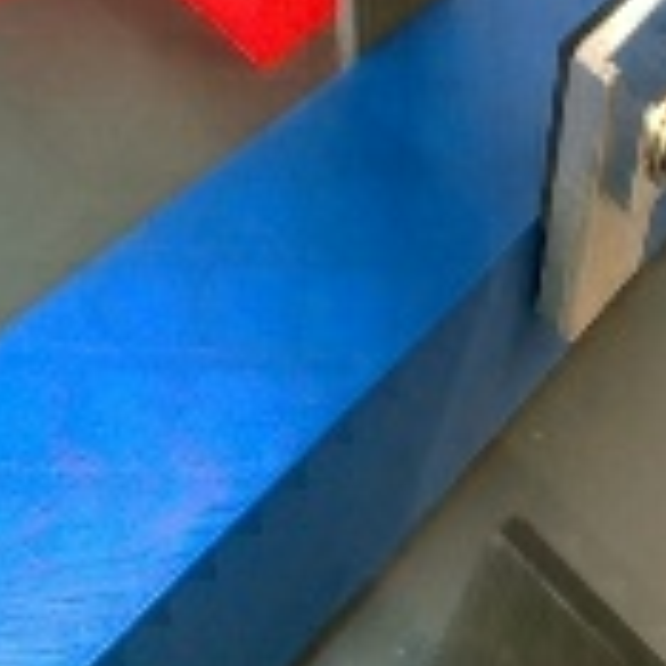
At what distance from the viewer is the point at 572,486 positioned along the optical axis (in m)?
0.15

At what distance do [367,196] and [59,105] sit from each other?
8.7 cm

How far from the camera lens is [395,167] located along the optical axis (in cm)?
15.3

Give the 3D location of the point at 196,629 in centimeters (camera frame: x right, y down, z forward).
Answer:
(-1.9, 3.1, 12.4)

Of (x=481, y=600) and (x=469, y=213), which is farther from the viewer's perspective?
(x=469, y=213)

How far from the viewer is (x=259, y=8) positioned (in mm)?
199

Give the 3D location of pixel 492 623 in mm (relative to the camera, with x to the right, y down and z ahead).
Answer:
(20, 27, 108)

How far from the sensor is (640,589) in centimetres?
14.3

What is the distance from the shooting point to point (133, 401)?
12.9cm

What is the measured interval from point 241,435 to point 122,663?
27 millimetres

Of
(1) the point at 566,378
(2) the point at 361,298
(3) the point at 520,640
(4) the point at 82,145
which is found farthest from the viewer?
(4) the point at 82,145

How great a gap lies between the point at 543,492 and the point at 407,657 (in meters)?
0.03

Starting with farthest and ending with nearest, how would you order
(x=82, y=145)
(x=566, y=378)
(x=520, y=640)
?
1. (x=82, y=145)
2. (x=566, y=378)
3. (x=520, y=640)

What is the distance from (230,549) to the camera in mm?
122

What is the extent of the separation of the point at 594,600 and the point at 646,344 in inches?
2.87

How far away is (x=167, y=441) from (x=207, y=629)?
21mm

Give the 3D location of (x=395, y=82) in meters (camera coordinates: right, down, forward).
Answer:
(0.012, -0.034, 0.163)

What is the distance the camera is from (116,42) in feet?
0.70

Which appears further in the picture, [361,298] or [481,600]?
[361,298]

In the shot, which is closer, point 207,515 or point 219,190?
point 207,515

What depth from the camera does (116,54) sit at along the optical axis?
0.694 ft

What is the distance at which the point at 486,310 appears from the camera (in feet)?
0.48

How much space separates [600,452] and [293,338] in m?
0.06
